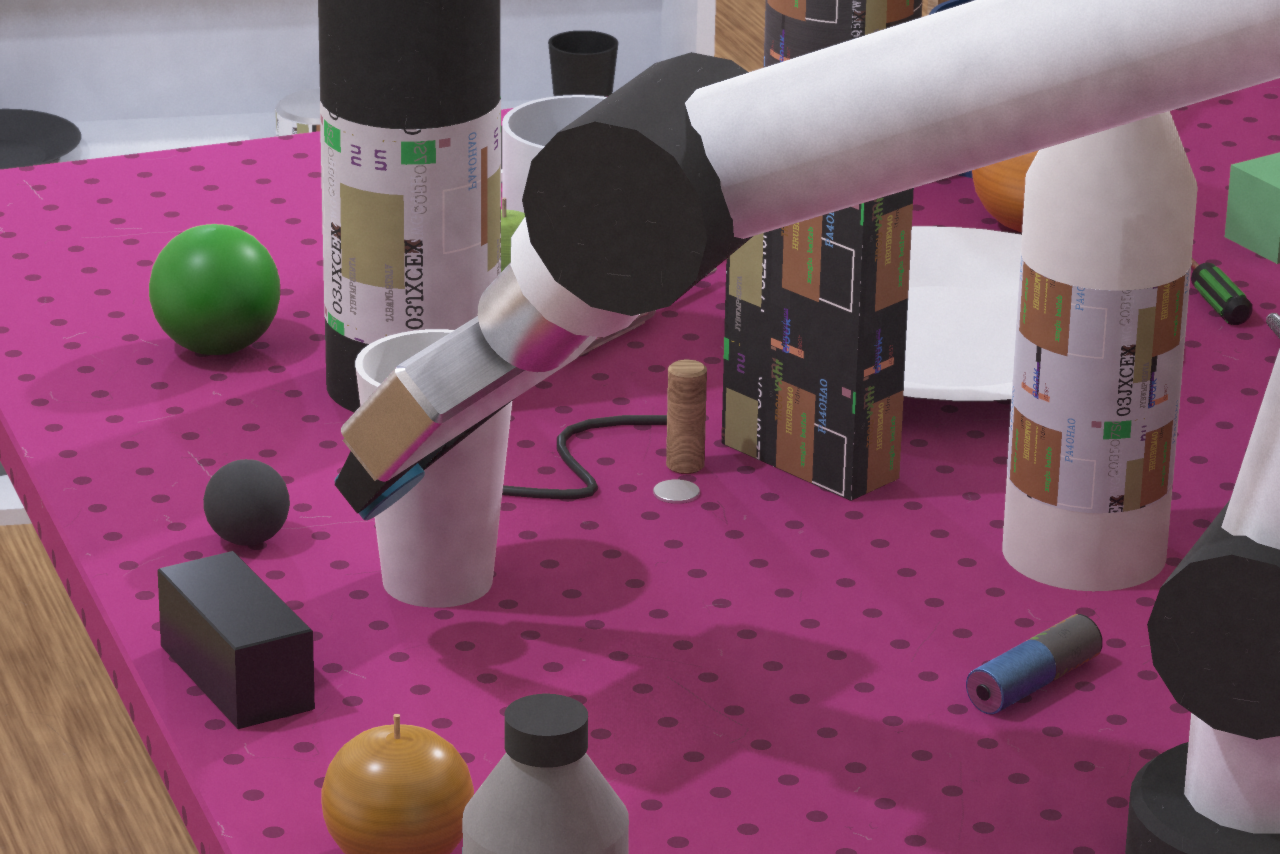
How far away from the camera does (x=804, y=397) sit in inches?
73.30

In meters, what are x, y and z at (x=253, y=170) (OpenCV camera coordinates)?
(-0.220, -0.146, 2.224)

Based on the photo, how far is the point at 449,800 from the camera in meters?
1.537

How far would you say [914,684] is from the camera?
1.704m

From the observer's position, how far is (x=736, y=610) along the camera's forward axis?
1762 mm

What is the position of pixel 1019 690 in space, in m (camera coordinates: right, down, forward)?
(0.163, 0.113, 1.678)

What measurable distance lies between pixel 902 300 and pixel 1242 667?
39.5cm

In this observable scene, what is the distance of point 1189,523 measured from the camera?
6.057ft

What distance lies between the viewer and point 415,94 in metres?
1.857

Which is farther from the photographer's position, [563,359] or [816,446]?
[816,446]

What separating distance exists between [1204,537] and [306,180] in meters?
0.826

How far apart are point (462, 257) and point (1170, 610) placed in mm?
524

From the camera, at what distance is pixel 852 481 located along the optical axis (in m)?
1.856

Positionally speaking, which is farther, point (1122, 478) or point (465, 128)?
point (465, 128)

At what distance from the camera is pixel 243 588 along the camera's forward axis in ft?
5.545

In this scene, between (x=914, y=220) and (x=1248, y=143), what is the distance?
0.779 ft

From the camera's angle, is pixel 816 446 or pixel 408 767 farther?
pixel 816 446

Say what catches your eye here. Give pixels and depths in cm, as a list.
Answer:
- cylinder (686, 416): 187.0 cm
